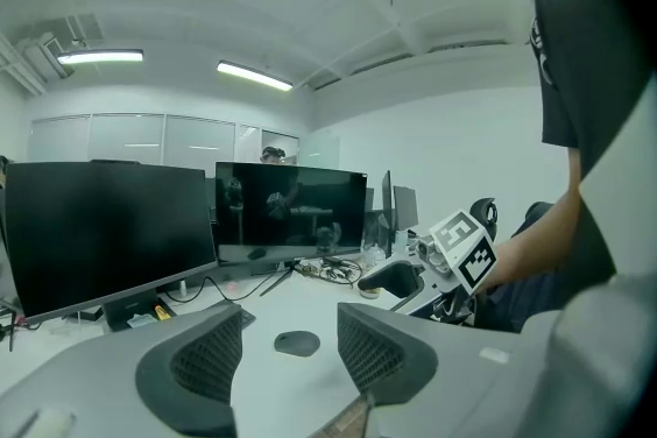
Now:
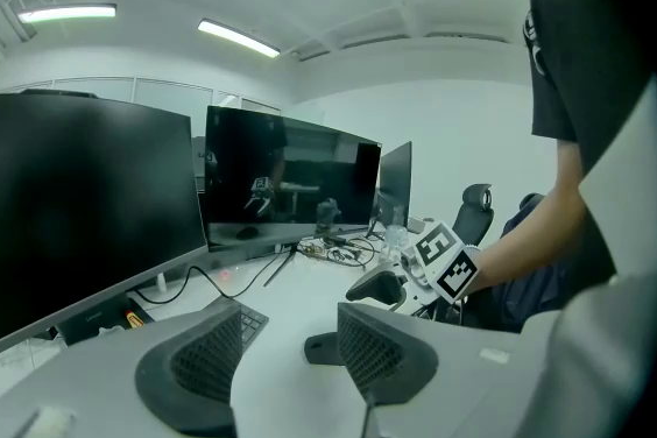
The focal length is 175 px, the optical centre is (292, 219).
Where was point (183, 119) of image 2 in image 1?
[199, 172]
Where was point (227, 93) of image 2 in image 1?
[248, 126]
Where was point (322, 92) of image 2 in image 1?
[336, 119]
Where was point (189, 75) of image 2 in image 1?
[213, 111]
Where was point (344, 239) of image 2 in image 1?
[338, 259]
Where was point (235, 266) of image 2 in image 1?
[242, 279]
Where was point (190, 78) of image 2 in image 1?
[214, 114]
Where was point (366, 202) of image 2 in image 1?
[358, 227]
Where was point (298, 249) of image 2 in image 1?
[295, 268]
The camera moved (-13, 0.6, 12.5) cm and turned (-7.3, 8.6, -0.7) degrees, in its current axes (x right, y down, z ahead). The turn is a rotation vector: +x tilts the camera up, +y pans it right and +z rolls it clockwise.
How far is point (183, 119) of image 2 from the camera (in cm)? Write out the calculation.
Match in image 1: (199, 172)
Lens distortion: too large to triangulate
Depth by eye ≈ 32.4 cm
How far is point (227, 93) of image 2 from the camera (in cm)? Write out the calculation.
Match in image 1: (248, 126)
Lens distortion: too large to triangulate
Depth by eye ≈ 249.4 cm
